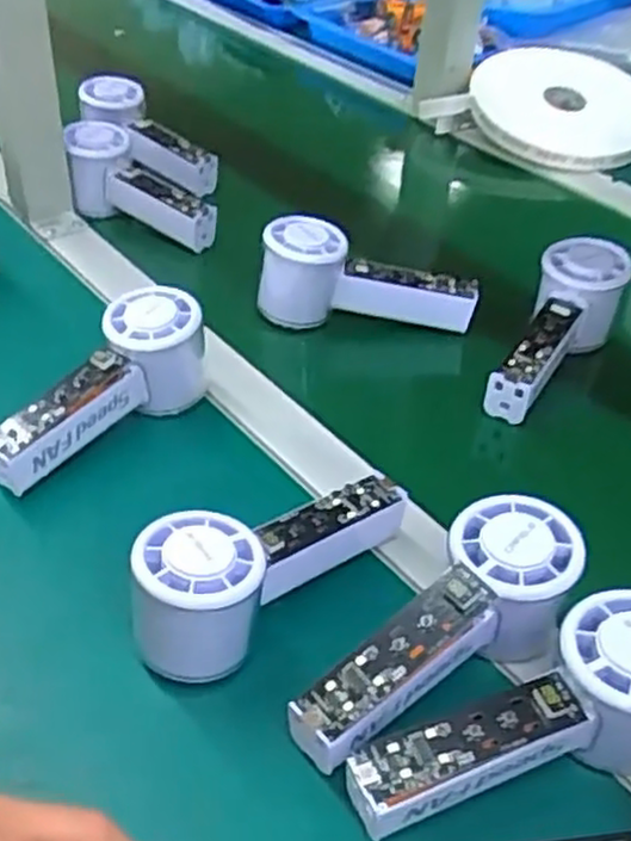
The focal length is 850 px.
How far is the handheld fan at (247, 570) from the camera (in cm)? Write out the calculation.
Edge pixels: (129, 560), (406, 507)
Real size ≈ 13.5 cm
Size in pixels = √((406 − 129)² + (560 − 507)²) = 282 px
Depth = focal length × real size / size in pixels = 850 × 13.5 / 282 = 40.7 cm
